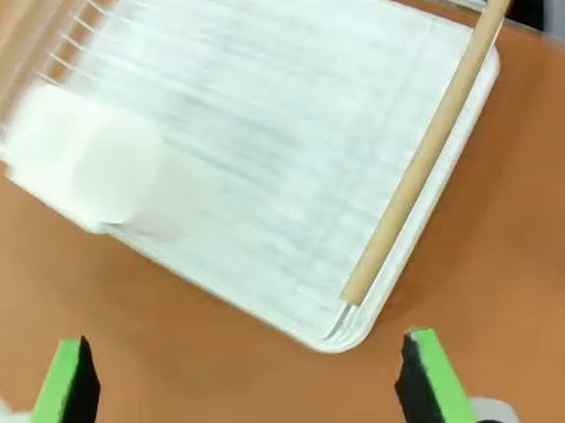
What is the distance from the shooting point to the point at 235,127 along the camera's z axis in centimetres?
54.3

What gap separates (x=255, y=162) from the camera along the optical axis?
1.726ft

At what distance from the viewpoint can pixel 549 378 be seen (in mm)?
394

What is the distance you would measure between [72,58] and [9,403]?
434 millimetres

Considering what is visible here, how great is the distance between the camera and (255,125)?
53.6cm

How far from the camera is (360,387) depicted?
445 millimetres

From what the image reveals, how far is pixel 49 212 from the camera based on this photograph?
0.604m

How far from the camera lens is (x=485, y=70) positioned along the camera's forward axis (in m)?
0.446

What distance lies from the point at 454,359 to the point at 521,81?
0.833ft

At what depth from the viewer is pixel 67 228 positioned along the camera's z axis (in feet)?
1.925

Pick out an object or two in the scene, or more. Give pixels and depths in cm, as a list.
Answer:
- table [561,239]: 41.9 cm

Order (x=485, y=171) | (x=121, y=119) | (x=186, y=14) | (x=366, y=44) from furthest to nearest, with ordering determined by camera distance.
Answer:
(x=186, y=14), (x=366, y=44), (x=485, y=171), (x=121, y=119)

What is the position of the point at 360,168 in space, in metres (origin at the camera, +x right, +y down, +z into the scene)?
(0.069, -0.039, 0.488)

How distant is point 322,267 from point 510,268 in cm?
16.1

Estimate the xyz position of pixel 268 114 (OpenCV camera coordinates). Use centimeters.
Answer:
(-1.3, -9.5, 53.4)

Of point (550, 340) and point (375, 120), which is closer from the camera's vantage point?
point (550, 340)

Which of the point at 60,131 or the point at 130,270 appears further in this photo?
the point at 130,270

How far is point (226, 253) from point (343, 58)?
21.9 centimetres
